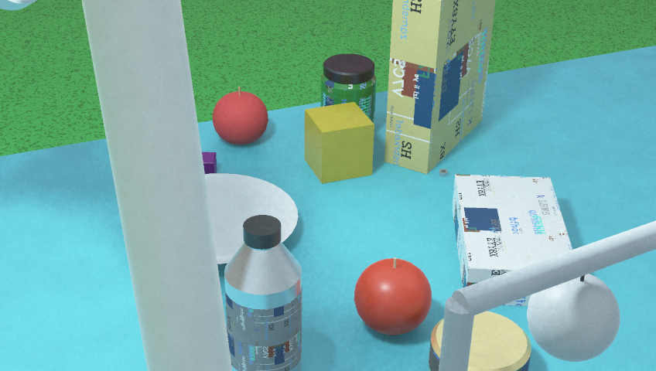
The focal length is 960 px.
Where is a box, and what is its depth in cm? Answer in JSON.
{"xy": [339, 142], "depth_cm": 107.6}
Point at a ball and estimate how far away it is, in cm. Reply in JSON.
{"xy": [574, 318], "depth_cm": 43.3}
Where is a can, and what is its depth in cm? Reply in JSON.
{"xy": [489, 345], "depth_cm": 80.7}
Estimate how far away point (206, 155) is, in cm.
109.6
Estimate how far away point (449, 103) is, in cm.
111.6
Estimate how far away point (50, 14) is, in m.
3.642
